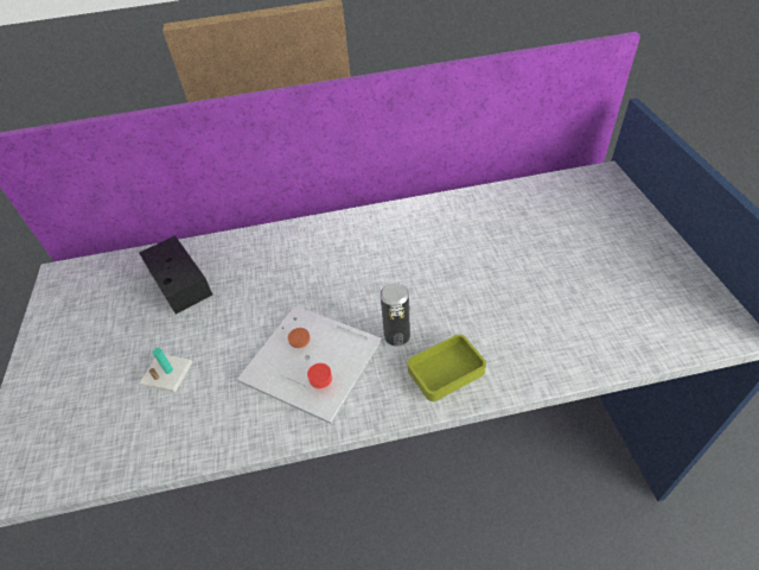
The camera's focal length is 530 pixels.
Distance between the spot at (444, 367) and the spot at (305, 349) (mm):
274
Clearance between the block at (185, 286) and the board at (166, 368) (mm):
108
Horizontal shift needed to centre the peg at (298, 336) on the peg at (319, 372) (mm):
106
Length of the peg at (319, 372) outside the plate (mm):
19
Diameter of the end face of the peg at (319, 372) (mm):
45
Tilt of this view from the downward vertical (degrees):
43
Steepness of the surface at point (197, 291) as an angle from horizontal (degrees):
90
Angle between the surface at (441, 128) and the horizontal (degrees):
90
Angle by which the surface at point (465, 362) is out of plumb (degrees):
90
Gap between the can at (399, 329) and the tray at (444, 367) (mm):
46
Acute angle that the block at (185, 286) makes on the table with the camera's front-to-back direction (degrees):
32
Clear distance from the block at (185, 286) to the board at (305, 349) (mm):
191
